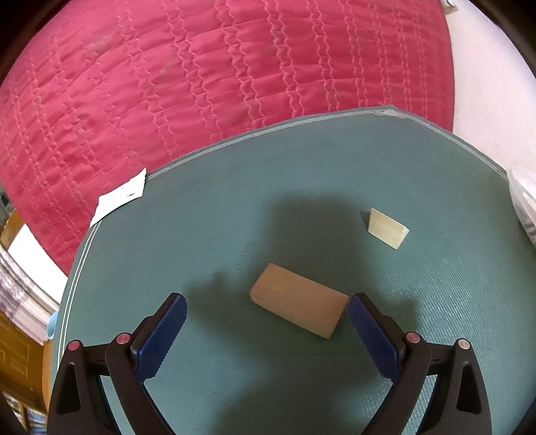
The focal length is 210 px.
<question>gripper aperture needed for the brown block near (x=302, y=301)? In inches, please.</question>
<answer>Around 1.2 inches, I'd say.</answer>
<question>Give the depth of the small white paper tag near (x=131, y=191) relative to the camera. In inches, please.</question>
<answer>The depth is 13.0 inches.</answer>
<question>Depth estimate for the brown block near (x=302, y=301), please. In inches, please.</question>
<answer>Close to 4.9 inches.</answer>
